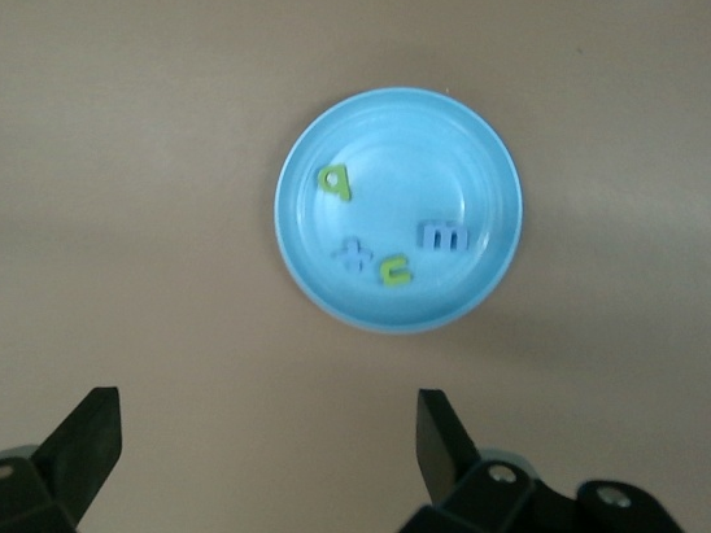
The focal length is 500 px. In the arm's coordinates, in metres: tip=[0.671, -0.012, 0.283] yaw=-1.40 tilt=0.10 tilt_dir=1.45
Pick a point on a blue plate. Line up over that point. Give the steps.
Blue plate: pixel (401, 205)
Spot straight below the gripper: (319, 280)
Error right in the picture ≈ 0.071 m
Error up in the picture ≈ 0.064 m
Picture right, in the arm's axes = (cos(yaw), sin(yaw)) = (cos(-1.40), sin(-1.40)) = (0.170, -0.985)
Picture up, in the arm's axes = (-sin(yaw), cos(yaw)) = (0.985, 0.170)
Move = error right · picture right + error up · picture up = 0.071 · (0.170, -0.985) + 0.064 · (0.985, 0.170) = (0.075, -0.059) m
New position = tip + move = (0.671, -0.012) + (0.075, -0.059) = (0.746, -0.071) m
Length of the move = √(0.075² + (-0.059)²) = 0.095 m
Lined up before the move (within 0.02 m)? 0.095 ≥ 0.02, so no
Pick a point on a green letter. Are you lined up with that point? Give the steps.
Green letter: pixel (335, 175)
Spot straight below the gripper: (319, 280)
Error right in the picture ≈ 0.014 m
Error up in the picture ≈ 0.090 m
Picture right, in the arm's axes = (cos(yaw), sin(yaw)) = (cos(-1.40), sin(-1.40)) = (0.170, -0.985)
Picture up, in the arm's axes = (-sin(yaw), cos(yaw)) = (0.985, 0.170)
Move = error right · picture right + error up · picture up = 0.014 · (0.170, -0.985) + 0.090 · (0.985, 0.170) = (0.091, 0.002) m
New position = tip + move = (0.671, -0.012) + (0.091, 0.002) = (0.762, -0.010) m
Length of the move = √(0.091² + 0.002²) = 0.091 m
Lined up (within 0.02 m)? 0.091 ≥ 0.02, so no
